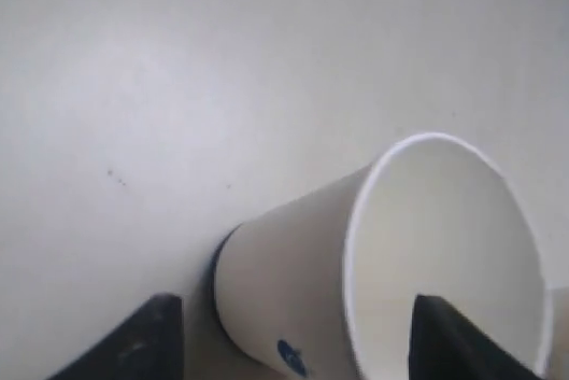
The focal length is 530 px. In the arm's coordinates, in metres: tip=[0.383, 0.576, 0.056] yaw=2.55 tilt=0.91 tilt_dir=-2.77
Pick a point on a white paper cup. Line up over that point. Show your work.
White paper cup: pixel (319, 278)
Going straight down, the gripper lands at: (300, 332)
Gap right in the picture ≈ -0.001 m
Gap up in the picture ≈ 0.011 m
Picture right, in the arm's axes = (cos(yaw), sin(yaw)) = (cos(2.55), sin(2.55)) = (-0.830, 0.558)
Picture up, in the arm's axes = (-sin(yaw), cos(yaw)) = (-0.558, -0.830)
Move = gap right × picture right + gap up × picture up = -0.001 × (-0.830, 0.558) + 0.011 × (-0.558, -0.830) = (-0.005, -0.010) m
New position = tip + move = (0.383, 0.576) + (-0.005, -0.010) = (0.378, 0.566) m
Length of the move = √((-0.005)² + (-0.010)²) = 0.011 m
Lined up before moving (within 0.02 m)? 0.011 < 0.02, so yes
